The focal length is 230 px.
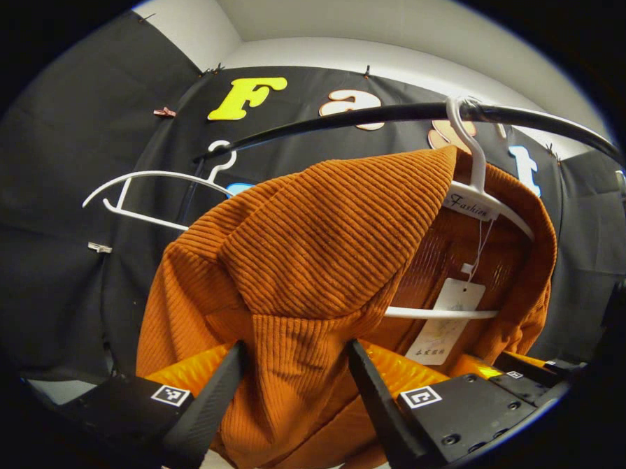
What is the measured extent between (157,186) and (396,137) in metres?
0.952

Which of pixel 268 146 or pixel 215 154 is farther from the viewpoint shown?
pixel 268 146

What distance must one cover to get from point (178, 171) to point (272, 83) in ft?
1.908

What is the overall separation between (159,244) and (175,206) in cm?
18.1

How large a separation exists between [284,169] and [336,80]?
1.781 ft

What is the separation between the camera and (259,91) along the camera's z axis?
0.739 meters

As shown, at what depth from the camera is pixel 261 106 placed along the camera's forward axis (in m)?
0.726

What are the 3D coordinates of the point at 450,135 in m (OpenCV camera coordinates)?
(0.509, -0.412, 0.629)

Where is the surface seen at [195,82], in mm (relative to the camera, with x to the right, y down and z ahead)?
(-616, -955, 815)

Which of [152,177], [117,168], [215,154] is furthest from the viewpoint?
[152,177]

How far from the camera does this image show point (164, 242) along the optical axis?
717mm

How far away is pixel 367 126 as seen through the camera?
2.207ft

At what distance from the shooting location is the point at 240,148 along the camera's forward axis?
0.325m

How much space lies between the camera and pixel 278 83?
74.1cm

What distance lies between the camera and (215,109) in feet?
2.473

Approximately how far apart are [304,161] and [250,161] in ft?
0.601

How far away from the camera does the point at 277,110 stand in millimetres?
716

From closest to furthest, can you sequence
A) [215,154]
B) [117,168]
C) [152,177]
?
[215,154]
[117,168]
[152,177]

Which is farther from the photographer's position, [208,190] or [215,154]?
[208,190]

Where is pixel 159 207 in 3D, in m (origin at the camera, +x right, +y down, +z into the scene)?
(-0.610, -0.129, 0.739)

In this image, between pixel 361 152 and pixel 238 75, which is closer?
pixel 361 152

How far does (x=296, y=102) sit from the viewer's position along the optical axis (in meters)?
0.715

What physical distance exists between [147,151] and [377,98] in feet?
3.288
